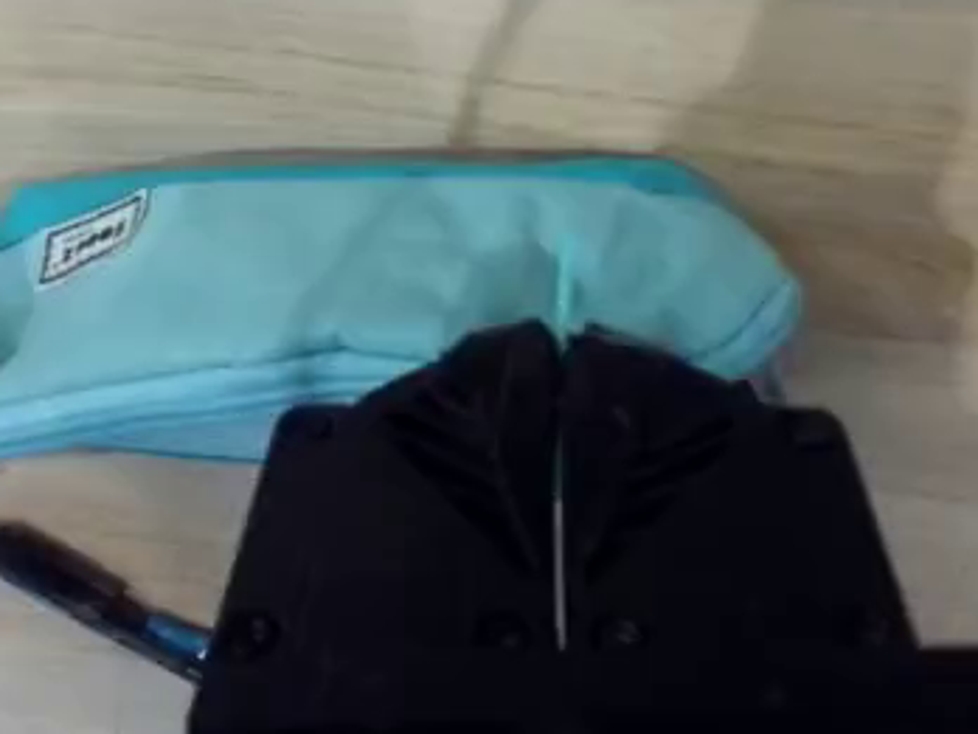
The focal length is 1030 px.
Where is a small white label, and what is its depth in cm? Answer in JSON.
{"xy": [80, 243], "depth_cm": 26.9}
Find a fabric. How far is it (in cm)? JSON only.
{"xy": [181, 302], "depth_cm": 23.8}
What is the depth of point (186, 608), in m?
0.343
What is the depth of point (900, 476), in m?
0.297
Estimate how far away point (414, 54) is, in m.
0.295
